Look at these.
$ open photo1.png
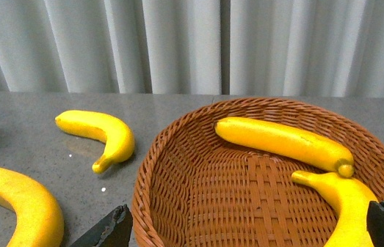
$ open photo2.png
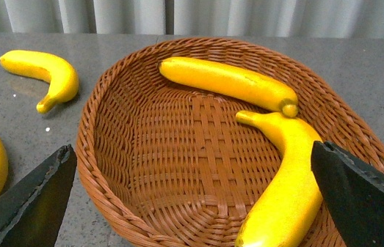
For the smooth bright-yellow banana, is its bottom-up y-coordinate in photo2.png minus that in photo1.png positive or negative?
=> positive
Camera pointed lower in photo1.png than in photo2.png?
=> no
